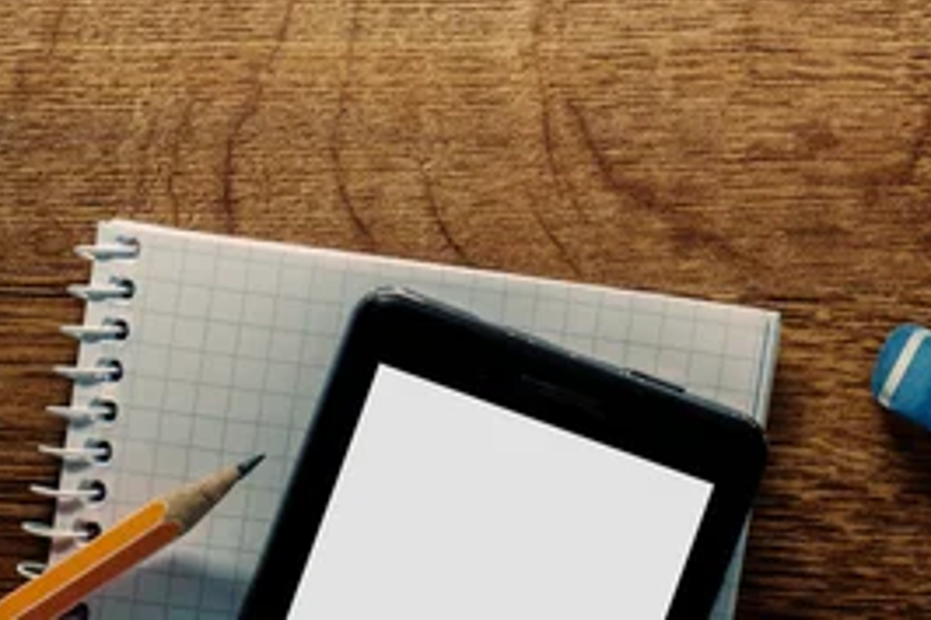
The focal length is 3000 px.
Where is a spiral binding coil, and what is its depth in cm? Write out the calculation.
Pixel: (85, 401)
Edges: (43, 572), (117, 236)
Apparent size = sqrt((117 - 43)**2 + (572 - 236)**2) = 344 px
True size ~ 5.7 cm
Distance = focal length * true size / apparent size = 3000 * 5.7 / 344 = 49.7 cm
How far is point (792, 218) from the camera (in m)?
0.496
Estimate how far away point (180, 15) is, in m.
0.496
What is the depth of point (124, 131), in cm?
49.7
